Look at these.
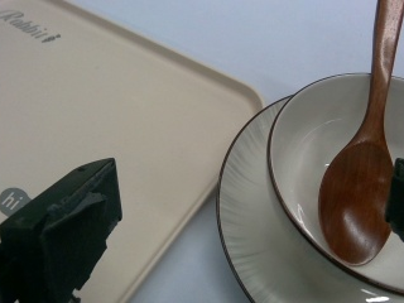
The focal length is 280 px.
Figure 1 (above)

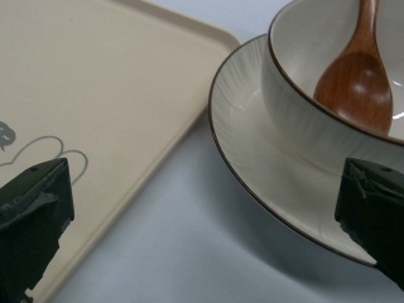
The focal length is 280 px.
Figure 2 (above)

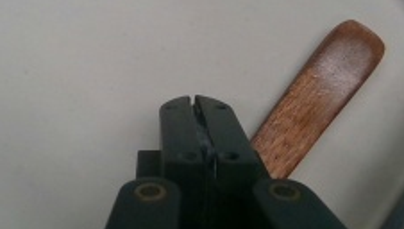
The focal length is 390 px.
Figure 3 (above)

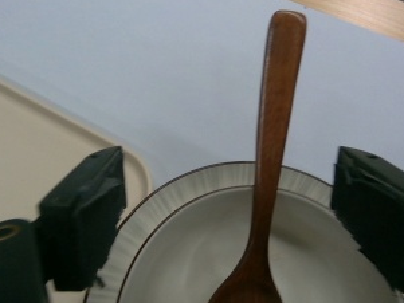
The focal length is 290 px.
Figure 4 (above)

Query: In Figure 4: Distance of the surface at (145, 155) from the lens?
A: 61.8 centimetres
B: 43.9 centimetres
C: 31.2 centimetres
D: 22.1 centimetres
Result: D: 22.1 centimetres
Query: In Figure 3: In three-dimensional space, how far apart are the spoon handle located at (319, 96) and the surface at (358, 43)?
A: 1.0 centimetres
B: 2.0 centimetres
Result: B: 2.0 centimetres
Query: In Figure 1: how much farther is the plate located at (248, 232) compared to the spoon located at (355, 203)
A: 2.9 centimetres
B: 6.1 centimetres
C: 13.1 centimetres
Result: A: 2.9 centimetres
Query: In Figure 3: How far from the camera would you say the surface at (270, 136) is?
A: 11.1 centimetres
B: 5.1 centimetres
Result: A: 11.1 centimetres
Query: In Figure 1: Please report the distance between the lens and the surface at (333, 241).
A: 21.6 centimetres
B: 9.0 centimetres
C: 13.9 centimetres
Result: C: 13.9 centimetres
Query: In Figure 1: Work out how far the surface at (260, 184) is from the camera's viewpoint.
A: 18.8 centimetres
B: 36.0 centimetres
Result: A: 18.8 centimetres
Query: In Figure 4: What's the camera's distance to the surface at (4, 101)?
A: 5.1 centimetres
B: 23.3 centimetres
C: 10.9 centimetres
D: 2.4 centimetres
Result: B: 23.3 centimetres
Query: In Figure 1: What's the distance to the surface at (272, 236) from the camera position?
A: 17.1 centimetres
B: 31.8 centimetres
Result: A: 17.1 centimetres
